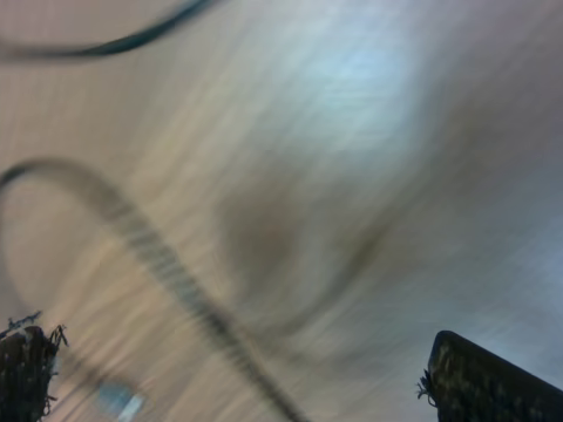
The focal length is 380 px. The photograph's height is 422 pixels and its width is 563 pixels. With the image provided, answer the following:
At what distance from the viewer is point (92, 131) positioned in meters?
0.17

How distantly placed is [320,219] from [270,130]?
40 millimetres

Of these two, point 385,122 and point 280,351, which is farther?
point 280,351

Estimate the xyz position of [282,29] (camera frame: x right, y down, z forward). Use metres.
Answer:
(0.000, -0.065, 0.135)

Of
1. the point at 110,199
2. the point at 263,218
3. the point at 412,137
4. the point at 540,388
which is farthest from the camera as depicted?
the point at 110,199

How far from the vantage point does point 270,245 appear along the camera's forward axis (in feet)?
0.52

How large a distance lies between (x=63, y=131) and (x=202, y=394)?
0.15 metres

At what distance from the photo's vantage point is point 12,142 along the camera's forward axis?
193 millimetres

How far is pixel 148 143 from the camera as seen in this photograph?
0.544 ft

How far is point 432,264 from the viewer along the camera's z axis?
14.1 cm

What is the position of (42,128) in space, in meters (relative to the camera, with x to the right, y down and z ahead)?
(-0.122, -0.042, 0.184)

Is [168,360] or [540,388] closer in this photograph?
[540,388]

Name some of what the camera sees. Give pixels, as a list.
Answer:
- blurred cable [168,276]

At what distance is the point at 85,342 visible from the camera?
0.22 meters

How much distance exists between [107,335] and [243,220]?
11.6cm

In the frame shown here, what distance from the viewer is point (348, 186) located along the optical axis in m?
0.14

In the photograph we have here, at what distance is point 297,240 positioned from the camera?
0.509 feet

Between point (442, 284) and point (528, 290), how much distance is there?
0.084 feet
